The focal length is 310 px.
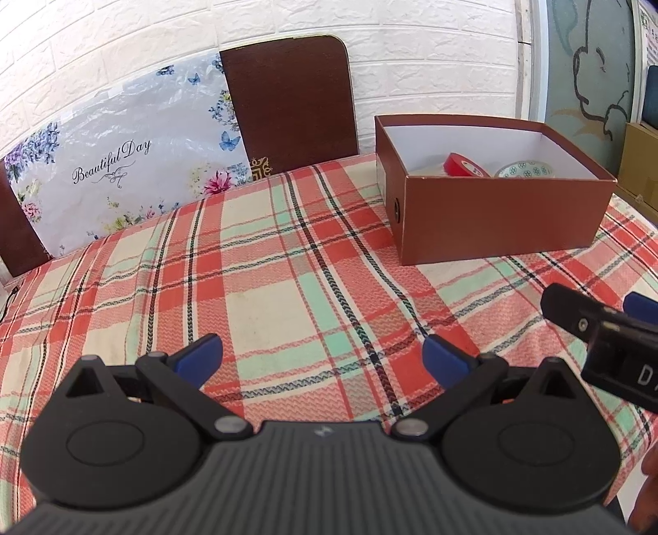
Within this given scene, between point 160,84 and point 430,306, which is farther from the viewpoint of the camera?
point 160,84

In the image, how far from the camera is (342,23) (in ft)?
1.345

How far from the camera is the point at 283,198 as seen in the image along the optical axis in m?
0.442

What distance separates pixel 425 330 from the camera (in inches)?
9.43

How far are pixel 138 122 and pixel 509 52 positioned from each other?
31.53 inches

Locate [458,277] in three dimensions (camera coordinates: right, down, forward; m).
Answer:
(0.138, 0.012, 0.285)

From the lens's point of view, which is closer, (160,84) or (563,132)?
(160,84)

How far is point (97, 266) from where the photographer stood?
38.3 cm

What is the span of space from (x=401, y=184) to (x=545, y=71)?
692 mm

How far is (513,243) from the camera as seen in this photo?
285mm

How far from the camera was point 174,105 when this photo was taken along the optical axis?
0.403 metres

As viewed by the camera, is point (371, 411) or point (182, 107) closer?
point (371, 411)

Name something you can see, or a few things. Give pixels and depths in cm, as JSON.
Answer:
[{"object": "plaid-clothed table", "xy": [288, 305], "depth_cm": 29.2}, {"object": "brown box", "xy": [494, 218], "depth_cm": 26.1}, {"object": "red tape roll", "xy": [465, 165], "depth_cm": 34.9}]

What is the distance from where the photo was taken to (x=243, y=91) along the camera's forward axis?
0.427 meters

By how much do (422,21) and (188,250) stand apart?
587 mm

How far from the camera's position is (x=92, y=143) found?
38.2cm

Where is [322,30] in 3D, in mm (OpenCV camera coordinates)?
(4, -399, 411)
